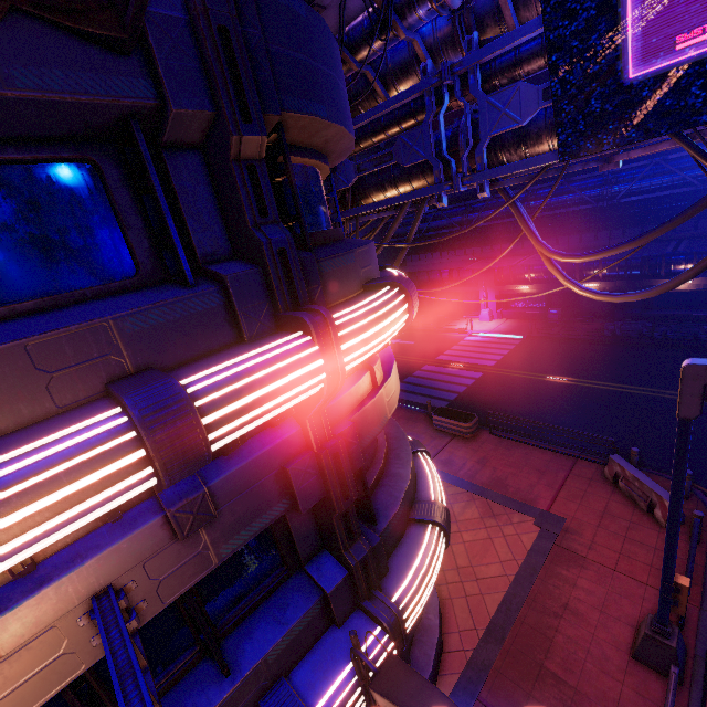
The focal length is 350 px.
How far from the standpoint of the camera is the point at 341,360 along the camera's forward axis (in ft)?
13.1

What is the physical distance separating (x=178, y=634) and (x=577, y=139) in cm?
986

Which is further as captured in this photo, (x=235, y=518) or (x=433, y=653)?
(x=433, y=653)

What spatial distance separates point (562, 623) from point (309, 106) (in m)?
12.4

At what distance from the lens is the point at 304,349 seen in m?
3.63

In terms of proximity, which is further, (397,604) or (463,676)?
(463,676)

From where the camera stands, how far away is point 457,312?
3616cm

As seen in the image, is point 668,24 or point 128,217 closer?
point 128,217

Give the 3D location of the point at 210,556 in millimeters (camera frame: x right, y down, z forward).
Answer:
(-1623, 2300, 4012)

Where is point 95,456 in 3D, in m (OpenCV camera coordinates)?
(-1.80, 0.72, 2.47)

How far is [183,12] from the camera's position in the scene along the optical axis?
3186 millimetres

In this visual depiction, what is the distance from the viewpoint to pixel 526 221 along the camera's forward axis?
322 inches

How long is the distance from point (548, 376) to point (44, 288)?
76.3 feet

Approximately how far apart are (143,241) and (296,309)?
1.74 metres

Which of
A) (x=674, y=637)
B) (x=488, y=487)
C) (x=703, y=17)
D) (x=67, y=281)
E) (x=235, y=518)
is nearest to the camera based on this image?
(x=67, y=281)

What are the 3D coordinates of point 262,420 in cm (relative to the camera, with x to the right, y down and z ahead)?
(-88, 65, 342)

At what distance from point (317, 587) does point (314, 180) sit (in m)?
6.46

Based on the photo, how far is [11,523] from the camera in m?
2.18

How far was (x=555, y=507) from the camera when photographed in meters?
12.3

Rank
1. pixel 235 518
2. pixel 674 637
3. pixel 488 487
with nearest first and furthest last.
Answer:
pixel 235 518, pixel 674 637, pixel 488 487

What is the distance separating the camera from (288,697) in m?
4.66

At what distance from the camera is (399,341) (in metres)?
33.1

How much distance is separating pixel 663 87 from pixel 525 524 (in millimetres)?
11802
